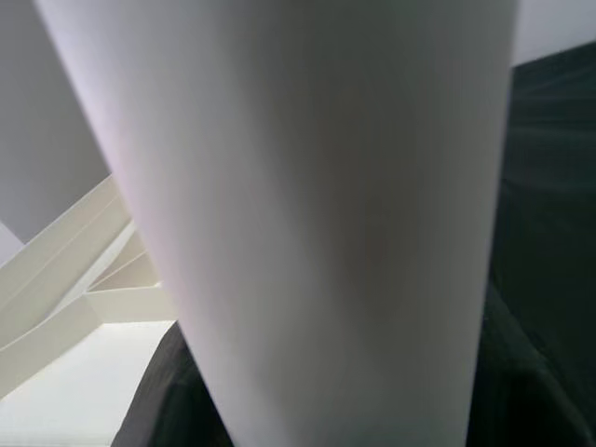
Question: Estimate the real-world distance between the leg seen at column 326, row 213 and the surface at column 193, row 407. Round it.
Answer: 4 cm

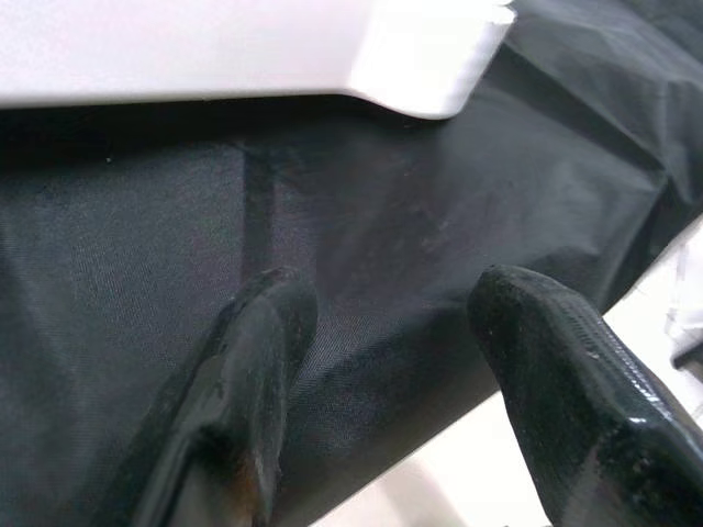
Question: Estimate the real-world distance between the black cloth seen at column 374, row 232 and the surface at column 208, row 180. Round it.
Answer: 5 cm

